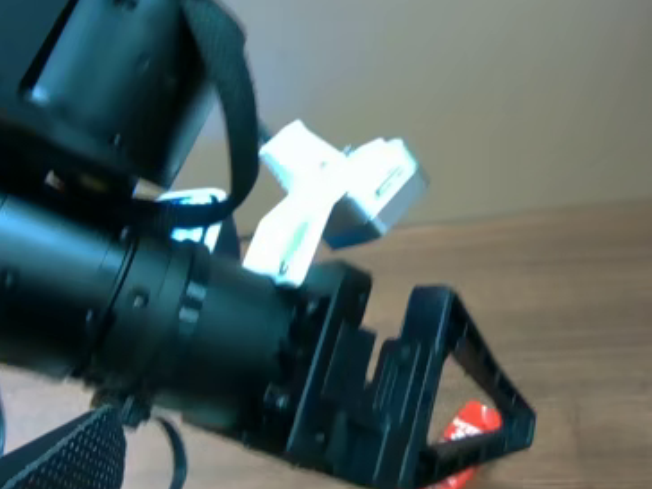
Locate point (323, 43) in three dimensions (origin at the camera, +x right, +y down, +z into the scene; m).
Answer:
(-0.001, -0.196, 0.566)

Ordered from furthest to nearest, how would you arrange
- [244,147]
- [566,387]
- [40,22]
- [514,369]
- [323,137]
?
[323,137]
[514,369]
[566,387]
[244,147]
[40,22]

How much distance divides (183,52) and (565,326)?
34.9cm

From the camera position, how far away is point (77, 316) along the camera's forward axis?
0.165 metres

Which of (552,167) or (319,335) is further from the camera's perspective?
(552,167)

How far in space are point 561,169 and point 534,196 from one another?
0.132 ft

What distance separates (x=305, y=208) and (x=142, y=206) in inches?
2.28

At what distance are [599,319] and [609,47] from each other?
0.910 ft

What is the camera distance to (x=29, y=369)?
0.570ft

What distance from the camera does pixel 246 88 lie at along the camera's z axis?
0.176 m

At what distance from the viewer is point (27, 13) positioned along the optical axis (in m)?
0.157

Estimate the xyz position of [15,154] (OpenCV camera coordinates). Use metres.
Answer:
(-0.080, -0.024, 0.162)

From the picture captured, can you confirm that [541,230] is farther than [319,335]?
Yes

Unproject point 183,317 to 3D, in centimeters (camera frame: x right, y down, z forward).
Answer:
(-4.0, 2.1, 17.3)

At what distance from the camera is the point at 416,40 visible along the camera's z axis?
1.805 feet

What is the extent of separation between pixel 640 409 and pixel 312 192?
0.252 metres

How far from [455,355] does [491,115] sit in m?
0.434

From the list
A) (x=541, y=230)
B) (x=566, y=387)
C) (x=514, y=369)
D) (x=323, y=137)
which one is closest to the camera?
(x=566, y=387)

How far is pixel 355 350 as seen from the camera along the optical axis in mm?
182

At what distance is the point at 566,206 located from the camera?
0.602 m

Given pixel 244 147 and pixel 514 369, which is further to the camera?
pixel 514 369

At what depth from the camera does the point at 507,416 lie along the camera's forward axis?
0.702ft

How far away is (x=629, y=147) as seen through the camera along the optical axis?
562mm
